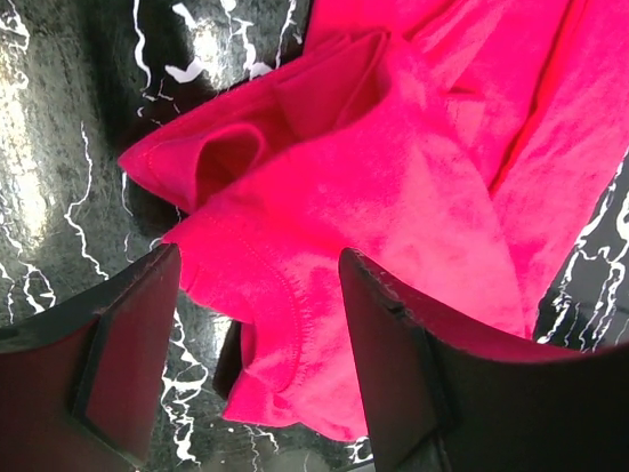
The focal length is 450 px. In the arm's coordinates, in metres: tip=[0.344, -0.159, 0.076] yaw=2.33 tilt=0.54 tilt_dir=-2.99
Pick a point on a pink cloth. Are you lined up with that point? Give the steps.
Pink cloth: pixel (442, 135)
Where the gripper would land: (240, 229)
Error right in the picture: about 0.093 m
Error up in the picture: about 0.028 m
Picture right, in the arm's axes = (cos(yaw), sin(yaw)) = (cos(2.33), sin(2.33)) = (-0.688, 0.725)
Picture up, in the arm's axes = (-sin(yaw), cos(yaw)) = (-0.725, -0.688)
Move = error right * picture right + error up * picture up = 0.093 * (-0.688, 0.725) + 0.028 * (-0.725, -0.688) = (-0.084, 0.048) m
Target = tip + move = (0.344, -0.159) + (-0.084, 0.048) = (0.260, -0.111) m
Distance to move = sqrt((-0.084)^2 + 0.048^2) = 0.097 m
Lined up (within 0.02 m)? 0.097 >= 0.02, so no
